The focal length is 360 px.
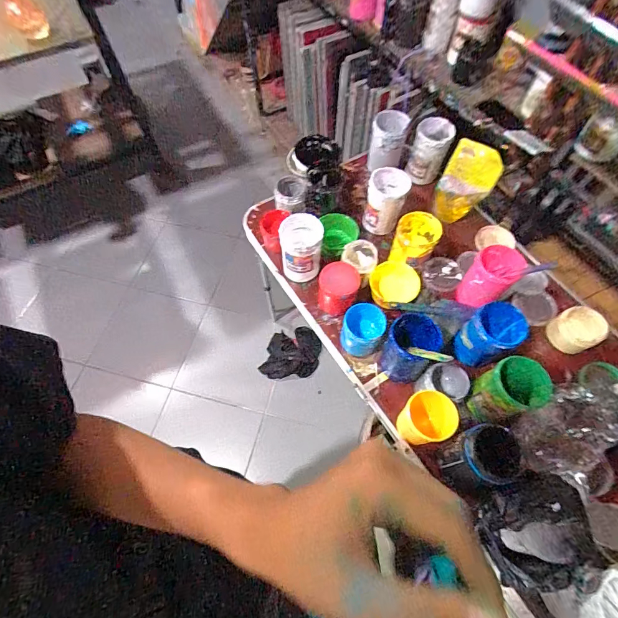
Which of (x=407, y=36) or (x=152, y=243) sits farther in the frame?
(x=152, y=243)

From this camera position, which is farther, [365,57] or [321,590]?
[365,57]

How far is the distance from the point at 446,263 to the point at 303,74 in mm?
1266

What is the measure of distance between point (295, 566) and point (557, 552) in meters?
0.54

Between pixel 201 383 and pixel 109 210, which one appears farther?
pixel 109 210

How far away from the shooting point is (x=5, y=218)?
1.69 metres

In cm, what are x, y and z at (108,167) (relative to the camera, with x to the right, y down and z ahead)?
(-100.2, -70.4, 178.3)

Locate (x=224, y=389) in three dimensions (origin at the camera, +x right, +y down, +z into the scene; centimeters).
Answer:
(-34.2, 32.6, 144.6)

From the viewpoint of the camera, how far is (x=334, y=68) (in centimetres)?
145.5

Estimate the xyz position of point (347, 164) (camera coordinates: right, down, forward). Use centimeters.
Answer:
(11.4, -43.1, 106.4)

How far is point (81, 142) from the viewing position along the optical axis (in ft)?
5.58

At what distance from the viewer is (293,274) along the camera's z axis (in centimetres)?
86.8

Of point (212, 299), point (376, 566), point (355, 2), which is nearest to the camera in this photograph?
point (376, 566)

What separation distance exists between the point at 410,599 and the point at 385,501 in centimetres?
3.9

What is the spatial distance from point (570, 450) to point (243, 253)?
1.44 metres

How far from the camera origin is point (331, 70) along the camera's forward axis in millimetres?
1495

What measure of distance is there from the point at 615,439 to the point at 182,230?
1.82m

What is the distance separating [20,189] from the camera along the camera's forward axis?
166.6 centimetres

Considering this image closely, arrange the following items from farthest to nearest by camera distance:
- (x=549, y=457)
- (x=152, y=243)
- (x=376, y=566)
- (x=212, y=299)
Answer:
(x=152, y=243)
(x=212, y=299)
(x=549, y=457)
(x=376, y=566)

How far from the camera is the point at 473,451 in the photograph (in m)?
0.59

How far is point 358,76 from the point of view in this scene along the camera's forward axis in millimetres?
1295

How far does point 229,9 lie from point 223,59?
1.894 feet

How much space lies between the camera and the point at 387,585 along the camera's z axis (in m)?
0.16
